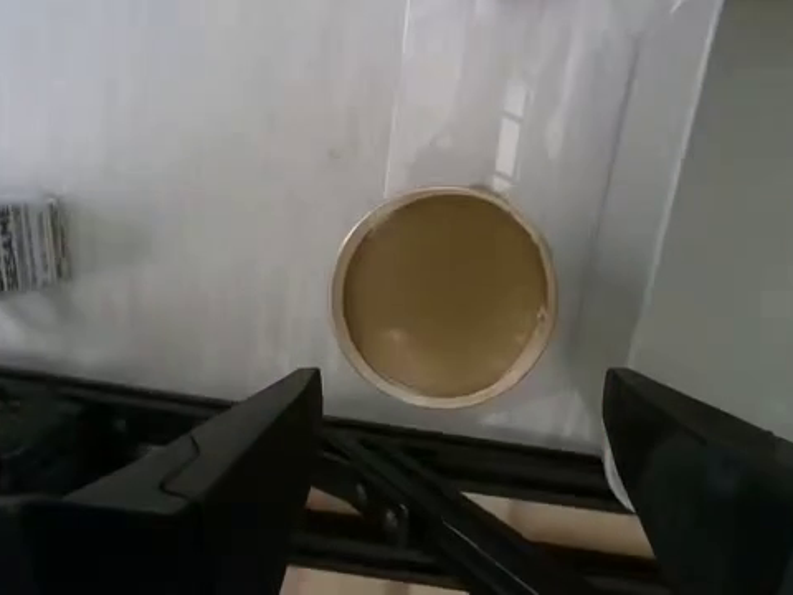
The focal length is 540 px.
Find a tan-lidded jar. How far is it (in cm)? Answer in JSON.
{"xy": [443, 280], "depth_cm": 14.5}
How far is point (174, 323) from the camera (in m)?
0.264
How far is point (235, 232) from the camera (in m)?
0.253
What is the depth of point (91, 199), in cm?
25.1
